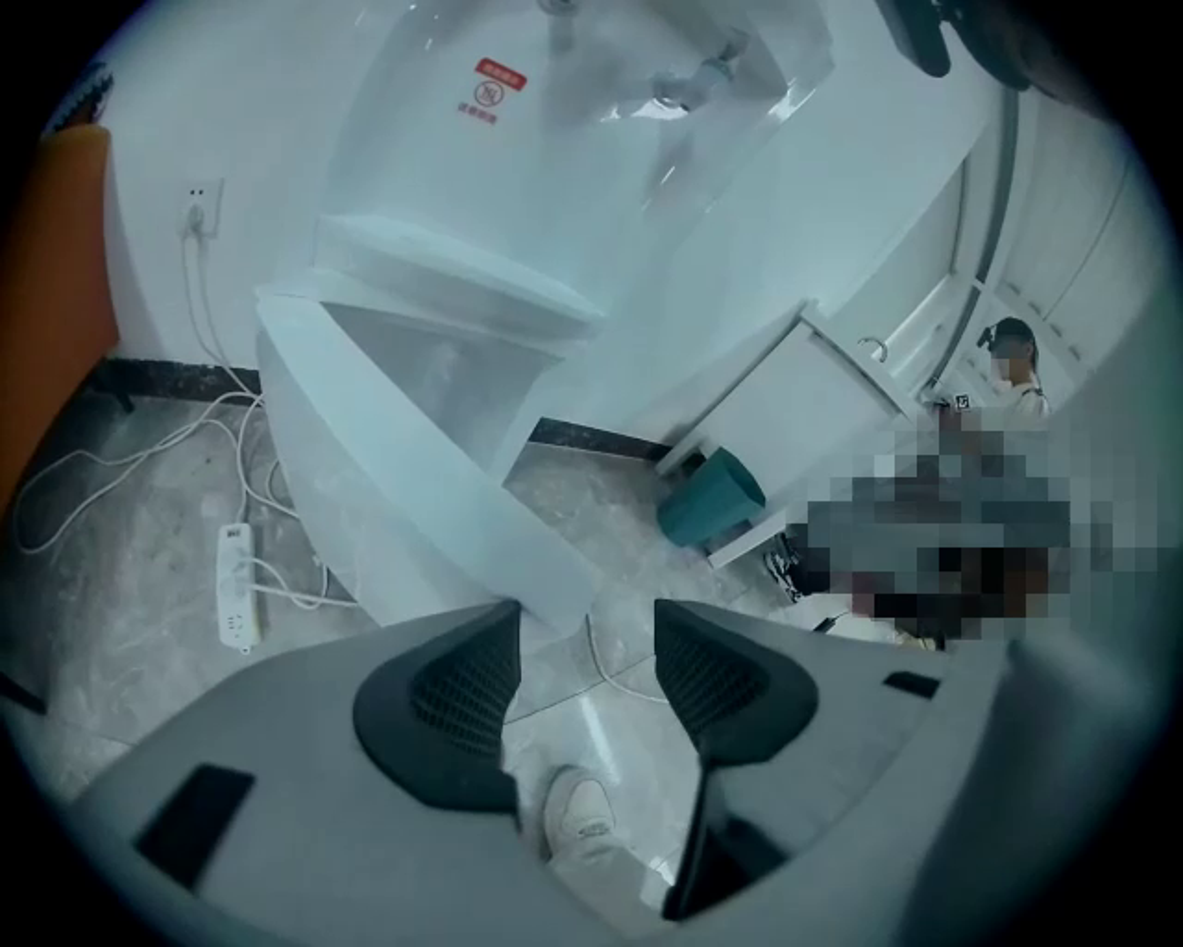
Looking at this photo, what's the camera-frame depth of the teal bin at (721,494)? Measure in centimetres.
71.8 cm
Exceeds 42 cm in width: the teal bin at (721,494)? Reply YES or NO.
NO
